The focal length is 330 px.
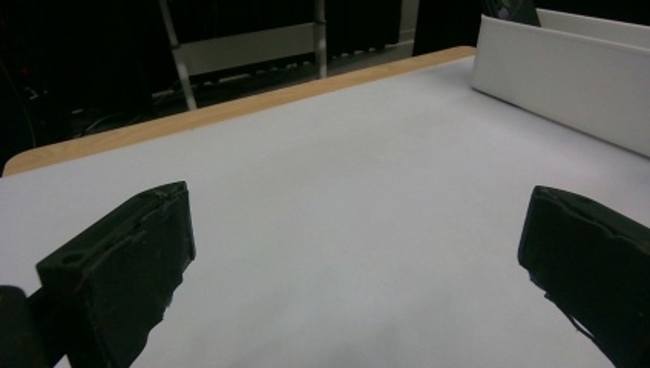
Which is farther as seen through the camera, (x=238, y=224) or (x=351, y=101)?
(x=351, y=101)

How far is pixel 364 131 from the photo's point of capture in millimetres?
382

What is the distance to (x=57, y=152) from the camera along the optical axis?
39.1 centimetres

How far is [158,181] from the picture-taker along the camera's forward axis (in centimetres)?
31.4

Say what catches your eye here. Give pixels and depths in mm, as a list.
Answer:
- tray (566,85): 360 mm

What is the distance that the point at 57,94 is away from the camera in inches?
63.44

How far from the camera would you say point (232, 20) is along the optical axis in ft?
5.773

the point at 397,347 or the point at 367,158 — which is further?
the point at 367,158

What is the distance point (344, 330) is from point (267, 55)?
70.24 inches

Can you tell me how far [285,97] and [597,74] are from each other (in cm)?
37.7

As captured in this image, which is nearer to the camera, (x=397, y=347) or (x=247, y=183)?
(x=397, y=347)

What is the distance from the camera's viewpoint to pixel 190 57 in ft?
5.170

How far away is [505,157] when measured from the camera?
336 mm

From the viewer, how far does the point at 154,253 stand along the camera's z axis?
0.231 feet

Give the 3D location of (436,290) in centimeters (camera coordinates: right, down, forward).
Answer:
(7.3, 6.9, 21.7)

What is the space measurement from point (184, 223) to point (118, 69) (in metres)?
1.744

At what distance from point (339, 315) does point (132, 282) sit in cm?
16.0

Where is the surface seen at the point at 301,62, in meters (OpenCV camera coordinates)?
(-0.163, -0.839, 2.276)
